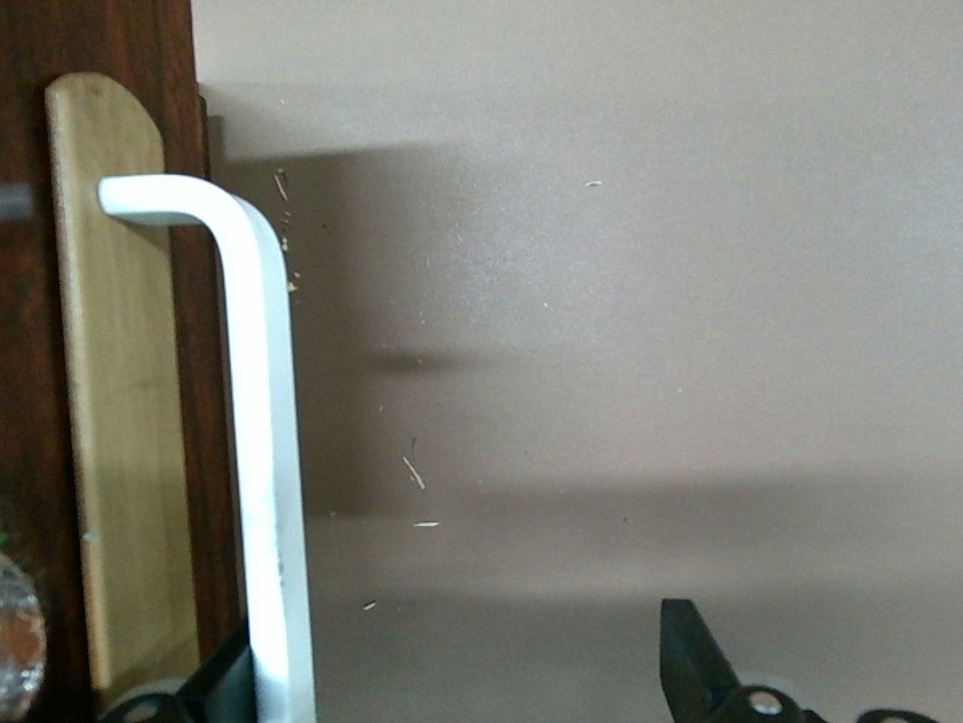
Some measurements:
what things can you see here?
white bent bar, pale wooden strip, dark wood, black gripper fingers, small shavings, plain surface

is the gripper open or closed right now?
it's open, with its two black fingers spread apart.

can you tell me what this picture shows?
a robot gripper's view of a plain greyish surface scattered with small bits of debris, with a white bent bar, a pale wooden piece and dark wood on the left.

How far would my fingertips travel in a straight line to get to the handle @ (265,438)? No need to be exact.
I estimate 8 centimeters.

